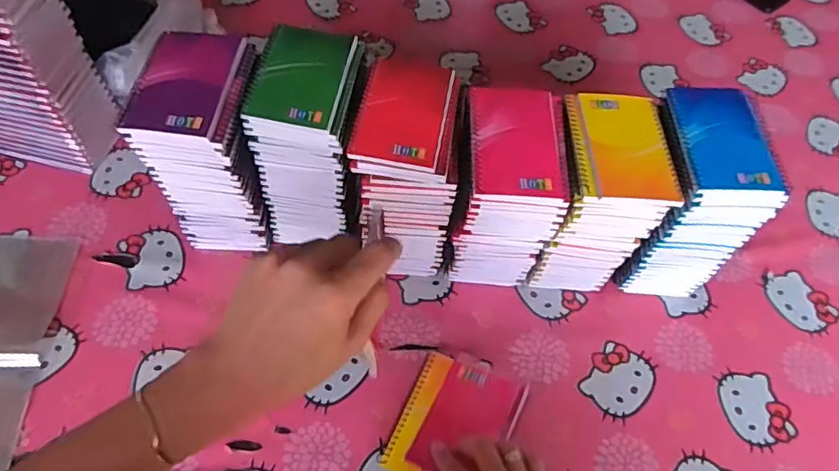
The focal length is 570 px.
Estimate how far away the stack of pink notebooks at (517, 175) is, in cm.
62.1
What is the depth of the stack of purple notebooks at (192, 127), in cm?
61.1
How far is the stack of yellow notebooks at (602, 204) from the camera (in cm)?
63.4
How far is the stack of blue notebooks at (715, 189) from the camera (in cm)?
63.8
